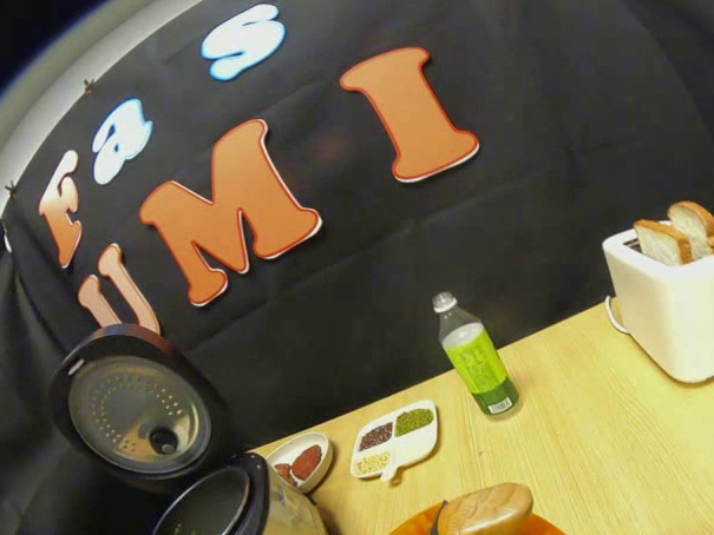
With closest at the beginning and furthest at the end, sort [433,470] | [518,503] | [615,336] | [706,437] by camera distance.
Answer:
1. [518,503]
2. [706,437]
3. [433,470]
4. [615,336]

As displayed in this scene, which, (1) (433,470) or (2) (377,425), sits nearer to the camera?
(1) (433,470)

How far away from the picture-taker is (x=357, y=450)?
22.31 inches

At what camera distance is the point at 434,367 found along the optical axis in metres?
0.73

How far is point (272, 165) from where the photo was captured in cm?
71.5

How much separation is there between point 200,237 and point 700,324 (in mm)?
860

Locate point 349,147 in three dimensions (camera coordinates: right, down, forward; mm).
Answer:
(-26, -255, 685)

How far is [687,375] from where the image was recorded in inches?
10.85

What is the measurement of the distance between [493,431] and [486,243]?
382 mm

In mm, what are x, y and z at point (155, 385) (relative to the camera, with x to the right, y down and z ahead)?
(-275, 149, 422)

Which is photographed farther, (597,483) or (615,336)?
(615,336)

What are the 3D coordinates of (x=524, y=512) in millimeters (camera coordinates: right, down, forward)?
(45, 81, 81)

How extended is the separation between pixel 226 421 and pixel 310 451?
0.792ft

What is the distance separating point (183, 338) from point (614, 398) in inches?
34.91

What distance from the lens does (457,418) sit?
525 millimetres

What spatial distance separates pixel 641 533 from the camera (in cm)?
16.7

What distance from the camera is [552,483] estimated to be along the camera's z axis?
0.954 feet

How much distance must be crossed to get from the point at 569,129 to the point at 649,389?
1.756 feet

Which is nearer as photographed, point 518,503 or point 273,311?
point 518,503

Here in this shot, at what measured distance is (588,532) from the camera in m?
0.20

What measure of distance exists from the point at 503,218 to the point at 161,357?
0.60m

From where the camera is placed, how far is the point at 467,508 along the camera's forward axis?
0.296ft

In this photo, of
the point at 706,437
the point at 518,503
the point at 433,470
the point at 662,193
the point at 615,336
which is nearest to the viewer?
the point at 518,503
